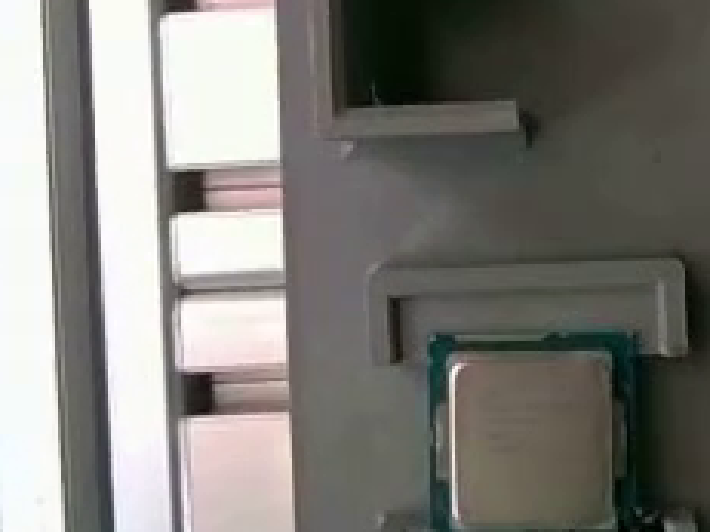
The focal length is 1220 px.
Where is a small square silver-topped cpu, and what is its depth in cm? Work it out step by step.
Pixel: (527, 413)
Opposite edges: (527, 352), (527, 530)
Size in pixels = 530 - 352 = 178 px
Actual size ≈ 3.2 cm
Depth = focal length * actual size / size in pixels = 1220 * 3.2 / 178 = 21.9 cm
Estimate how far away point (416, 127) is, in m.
0.197
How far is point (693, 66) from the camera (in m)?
0.235
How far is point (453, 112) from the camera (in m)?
0.197
